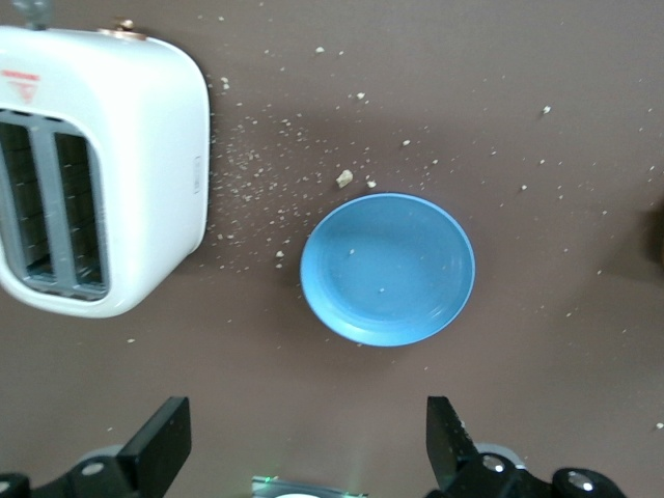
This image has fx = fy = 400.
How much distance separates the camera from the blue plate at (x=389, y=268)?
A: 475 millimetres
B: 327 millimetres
A
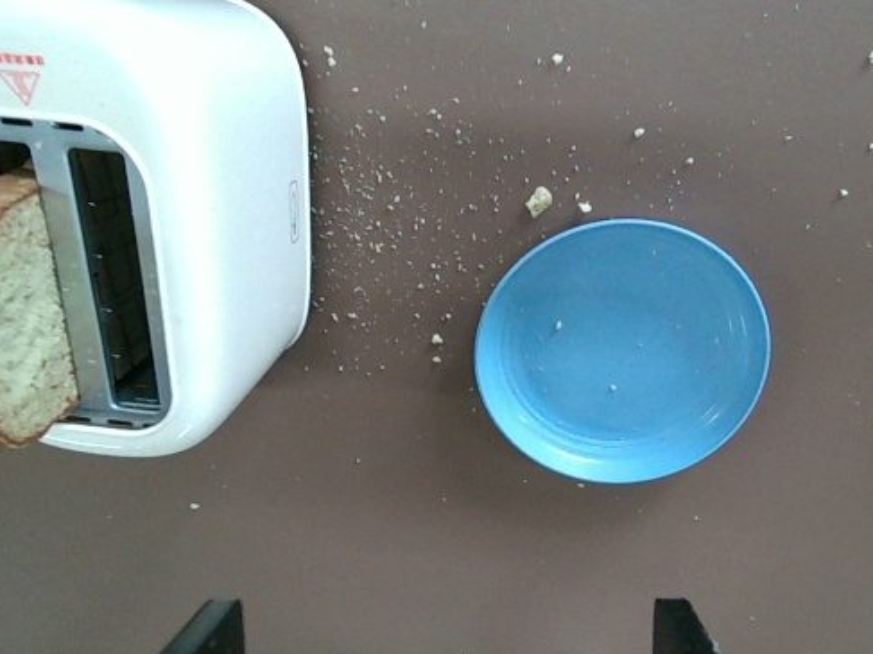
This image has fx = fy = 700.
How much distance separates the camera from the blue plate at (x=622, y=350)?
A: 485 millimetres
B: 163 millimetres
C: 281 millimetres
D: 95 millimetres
A
